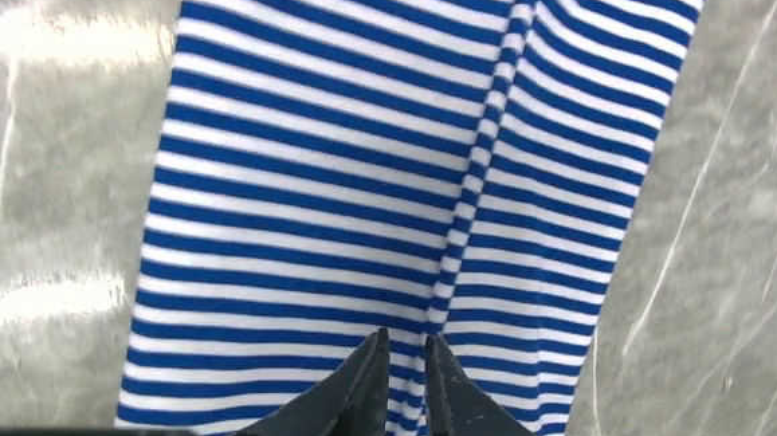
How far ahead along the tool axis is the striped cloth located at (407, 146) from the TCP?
Around 71mm.
